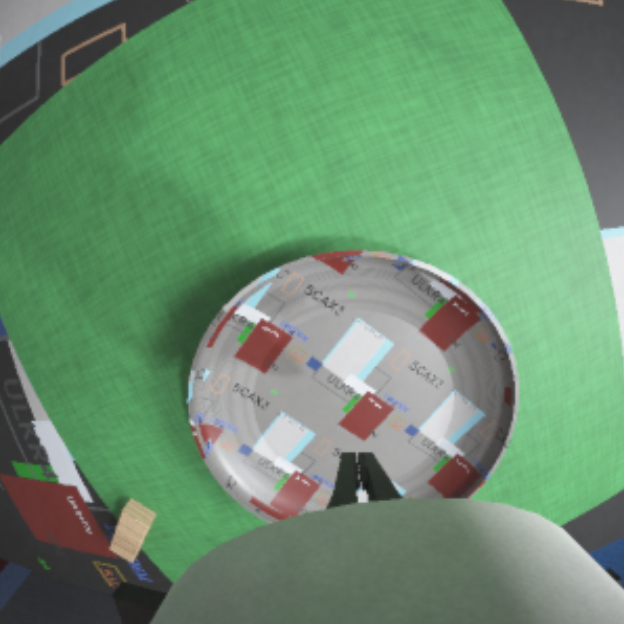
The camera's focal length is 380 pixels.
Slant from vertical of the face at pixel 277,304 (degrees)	68
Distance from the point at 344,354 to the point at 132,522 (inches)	8.4
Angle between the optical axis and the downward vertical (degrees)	14
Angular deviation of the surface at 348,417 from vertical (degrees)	90
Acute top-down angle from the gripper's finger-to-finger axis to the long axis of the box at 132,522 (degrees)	60
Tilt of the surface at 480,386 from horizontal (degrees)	22
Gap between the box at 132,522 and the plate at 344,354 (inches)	3.7
